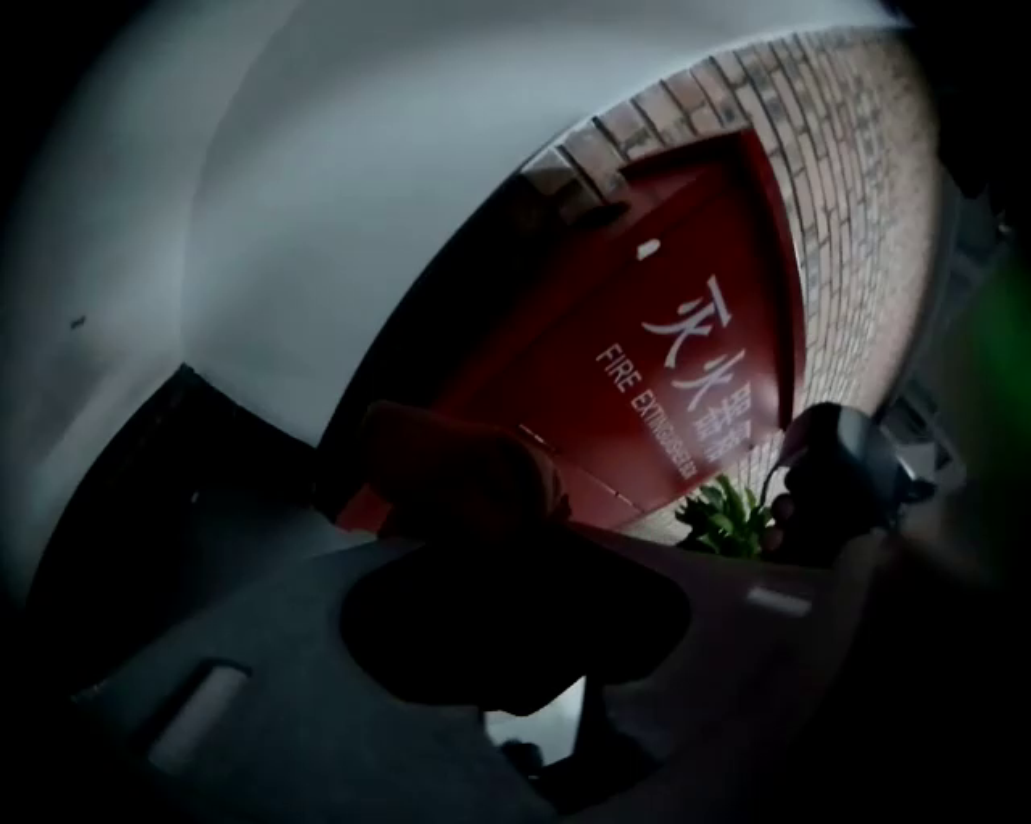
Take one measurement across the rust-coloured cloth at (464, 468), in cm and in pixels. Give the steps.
Real size ≈ 4.7 cm
Endpoints: (449, 539), (474, 423)
Size in the image = sqrt((474 - 449)^2 + (539 - 423)^2) = 119 px
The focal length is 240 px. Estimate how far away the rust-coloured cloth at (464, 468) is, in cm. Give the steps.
Depth = focal length * real size / size in the image = 240 * 4.7 / 119 = 9.5 cm
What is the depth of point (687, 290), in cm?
12.4
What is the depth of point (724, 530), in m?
0.46
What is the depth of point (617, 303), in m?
0.13
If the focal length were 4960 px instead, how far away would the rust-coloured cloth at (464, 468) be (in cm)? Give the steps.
Depth = focal length * real size / size in the image = 4960 * 4.7 / 119 = 195.9 cm
